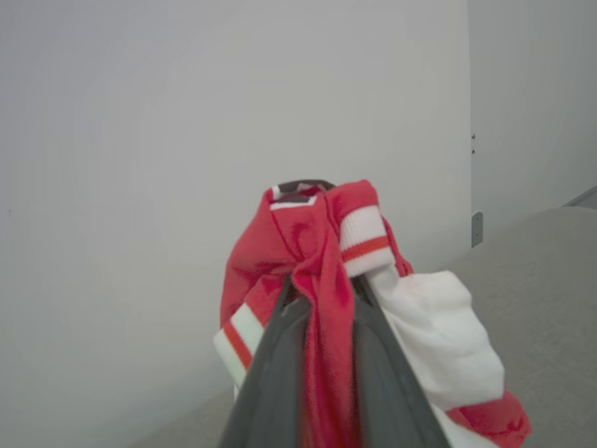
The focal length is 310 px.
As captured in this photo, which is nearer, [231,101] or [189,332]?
[231,101]

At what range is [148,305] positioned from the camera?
0.50 metres

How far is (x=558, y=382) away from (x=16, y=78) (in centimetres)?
67.4

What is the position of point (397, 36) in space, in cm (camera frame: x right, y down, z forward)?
(16.0, -30.5, 47.4)

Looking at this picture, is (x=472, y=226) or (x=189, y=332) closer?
(x=189, y=332)

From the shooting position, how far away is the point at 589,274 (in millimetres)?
408

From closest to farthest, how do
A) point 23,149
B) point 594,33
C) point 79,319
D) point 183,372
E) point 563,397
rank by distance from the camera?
point 563,397, point 23,149, point 79,319, point 183,372, point 594,33

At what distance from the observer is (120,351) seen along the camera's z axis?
513 millimetres

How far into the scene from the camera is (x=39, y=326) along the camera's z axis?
44.9 centimetres

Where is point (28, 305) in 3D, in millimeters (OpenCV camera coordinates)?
(-361, 109, 432)

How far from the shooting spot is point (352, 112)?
19.63 inches

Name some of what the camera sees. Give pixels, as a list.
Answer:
- garment [327, 273]

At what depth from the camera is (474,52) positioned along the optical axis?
0.61m

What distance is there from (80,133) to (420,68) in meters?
0.52

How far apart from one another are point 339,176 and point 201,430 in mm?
426

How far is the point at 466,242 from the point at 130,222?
734 millimetres

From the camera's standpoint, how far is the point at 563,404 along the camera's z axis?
0.959 feet

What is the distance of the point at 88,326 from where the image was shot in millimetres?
476
